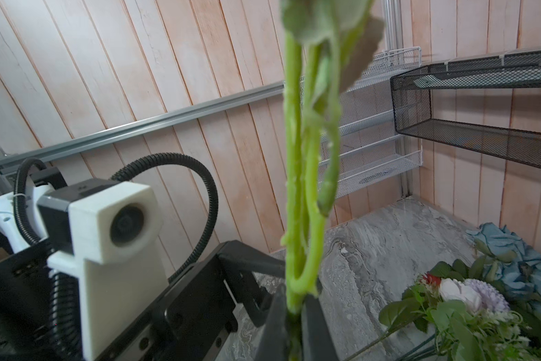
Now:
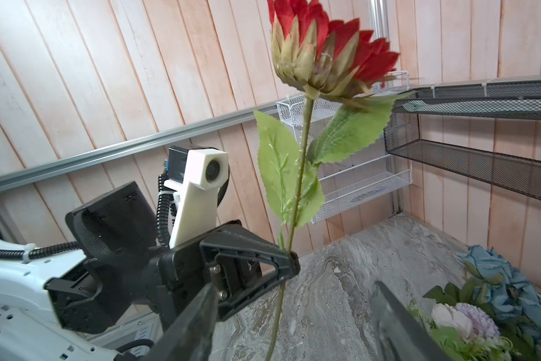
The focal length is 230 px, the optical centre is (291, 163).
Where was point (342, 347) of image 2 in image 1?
[348, 321]
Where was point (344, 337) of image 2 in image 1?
[350, 312]
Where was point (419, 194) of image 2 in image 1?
[429, 176]
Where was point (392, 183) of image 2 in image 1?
[401, 165]
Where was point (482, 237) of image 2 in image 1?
[494, 218]
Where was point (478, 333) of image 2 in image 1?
[486, 307]
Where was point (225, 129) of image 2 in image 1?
[232, 110]
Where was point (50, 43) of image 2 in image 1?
[59, 23]
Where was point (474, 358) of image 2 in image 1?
[482, 331]
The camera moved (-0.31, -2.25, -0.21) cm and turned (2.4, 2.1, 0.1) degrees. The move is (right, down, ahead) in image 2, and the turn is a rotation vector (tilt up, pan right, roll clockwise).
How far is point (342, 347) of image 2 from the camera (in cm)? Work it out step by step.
In image 1: (348, 321)
Lens distortion: small, but non-square pixels can throw off triangulation
Depth by eye ~ 44.7 cm
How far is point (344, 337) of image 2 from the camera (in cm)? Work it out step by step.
In image 1: (350, 312)
Lens distortion: small, but non-square pixels can throw off triangulation
Depth by eye ~ 46.2 cm
